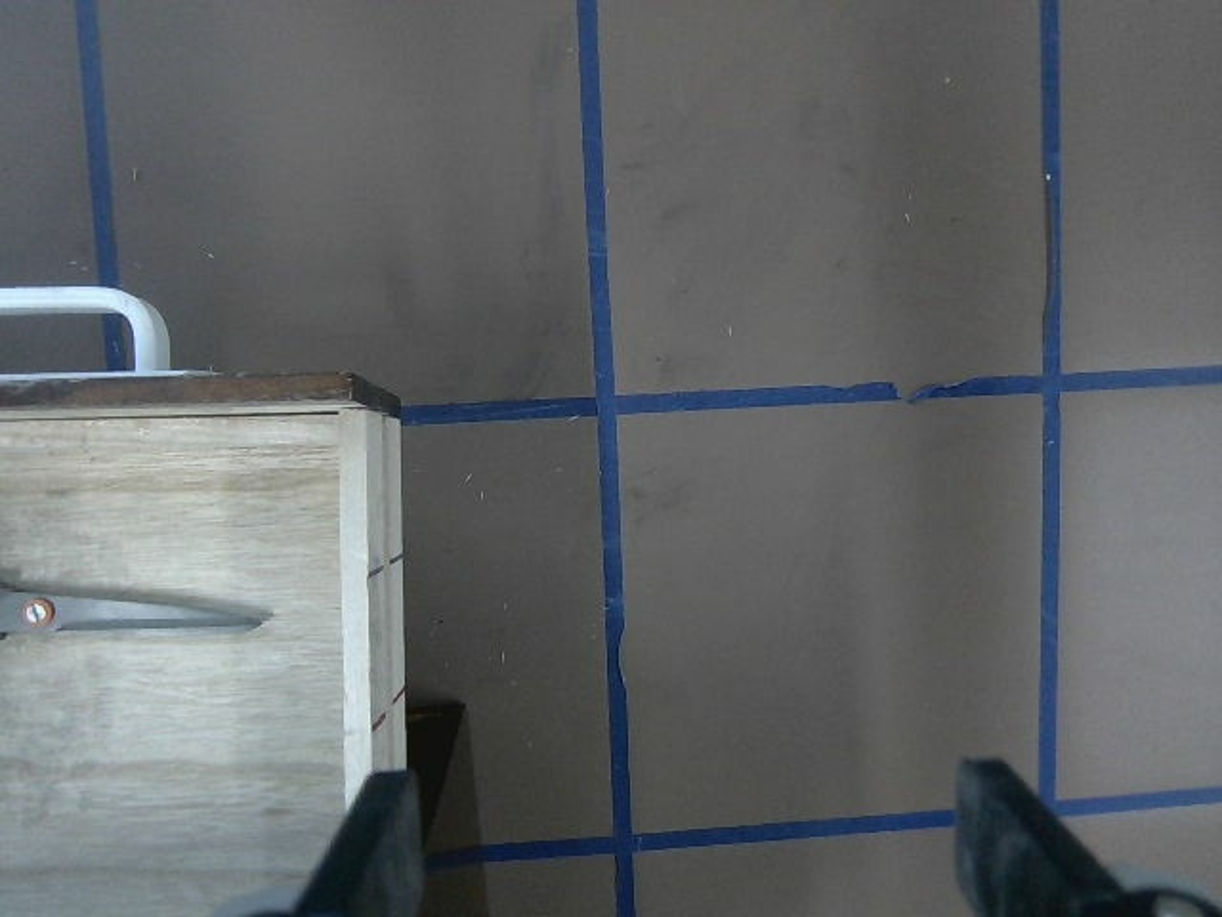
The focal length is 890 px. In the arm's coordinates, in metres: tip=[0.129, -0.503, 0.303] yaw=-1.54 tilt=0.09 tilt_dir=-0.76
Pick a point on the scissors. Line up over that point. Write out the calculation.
Scissors: at (27, 612)
Where the gripper would land: (607, 548)
Offset right in the image: about -0.221 m
Offset up in the image: about 0.000 m
Image right, in the arm's axes = (cos(yaw), sin(yaw)) = (cos(-1.54), sin(-1.54)) = (0.031, -1.000)
Image up, in the arm's axes = (-sin(yaw), cos(yaw)) = (1.000, 0.031)
Move = offset right * image right + offset up * image up = -0.221 * (0.031, -1.000) + 0.000 * (1.000, 0.031) = (-0.007, 0.221) m
Target = tip + move = (0.129, -0.503) + (-0.007, 0.221) = (0.122, -0.282) m
Length of the move = sqrt((-0.007)^2 + 0.221^2) = 0.221 m
Already lined up (within 0.02 m)? 0.221 >= 0.02, so no
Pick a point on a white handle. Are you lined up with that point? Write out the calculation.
White handle: at (20, 300)
Where the gripper would land: (607, 548)
Offset right in the image: about -0.206 m
Offset up in the image: about 0.111 m
Image right, in the arm's axes = (cos(yaw), sin(yaw)) = (cos(-1.54), sin(-1.54)) = (0.031, -1.000)
Image up, in the arm's axes = (-sin(yaw), cos(yaw)) = (1.000, 0.031)
Move = offset right * image right + offset up * image up = -0.206 * (0.031, -1.000) + 0.111 * (1.000, 0.031) = (0.105, 0.209) m
Target = tip + move = (0.129, -0.503) + (0.105, 0.209) = (0.234, -0.294) m
Length of the move = sqrt(0.105^2 + 0.209^2) = 0.234 m
Lined up (within 0.02 m)? 0.234 >= 0.02, so no
